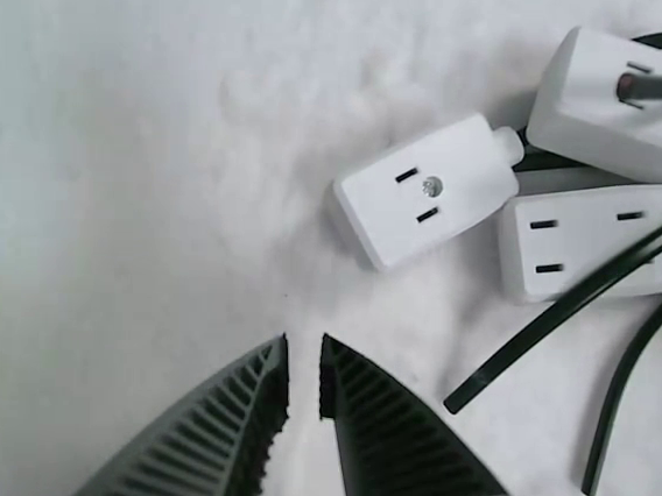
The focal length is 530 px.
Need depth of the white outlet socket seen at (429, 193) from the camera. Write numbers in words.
Thirteen centimetres.
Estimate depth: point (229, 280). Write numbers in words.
Sixteen centimetres.
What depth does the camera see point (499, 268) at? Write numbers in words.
Fifteen centimetres.
